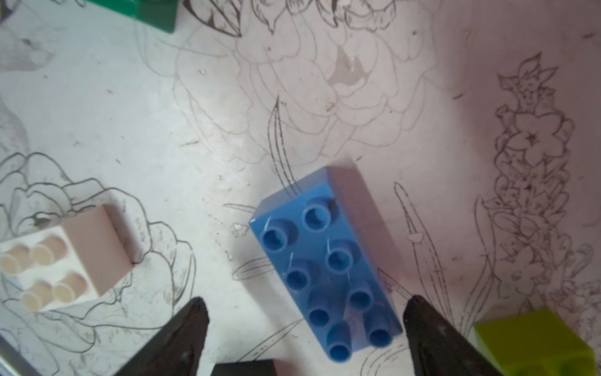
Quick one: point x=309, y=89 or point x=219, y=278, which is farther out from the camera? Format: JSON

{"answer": "point x=219, y=278"}

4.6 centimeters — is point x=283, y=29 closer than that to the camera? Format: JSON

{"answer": false}

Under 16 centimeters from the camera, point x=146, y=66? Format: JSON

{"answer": true}

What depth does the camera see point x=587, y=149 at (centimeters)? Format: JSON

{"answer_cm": 8.7}

